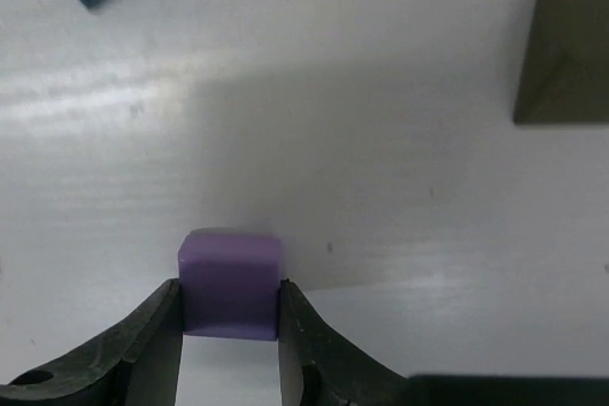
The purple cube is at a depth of 136 mm.
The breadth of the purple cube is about 28 mm.
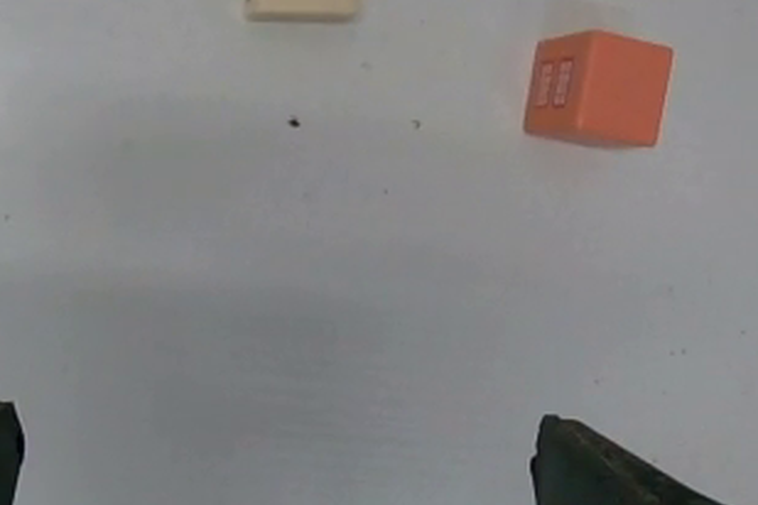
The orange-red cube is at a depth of 277 mm.
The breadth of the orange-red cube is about 40 mm.
